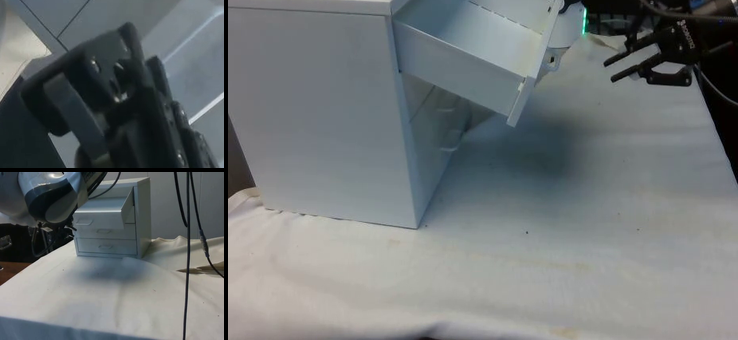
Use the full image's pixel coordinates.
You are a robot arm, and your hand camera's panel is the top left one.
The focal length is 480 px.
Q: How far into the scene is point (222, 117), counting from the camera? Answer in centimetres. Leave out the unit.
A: 55
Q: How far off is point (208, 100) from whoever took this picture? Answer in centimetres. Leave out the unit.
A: 37
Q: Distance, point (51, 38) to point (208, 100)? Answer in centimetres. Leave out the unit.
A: 27
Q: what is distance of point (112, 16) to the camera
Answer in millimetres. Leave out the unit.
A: 556
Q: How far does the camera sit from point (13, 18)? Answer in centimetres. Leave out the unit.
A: 68
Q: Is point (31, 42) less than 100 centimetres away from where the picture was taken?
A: yes
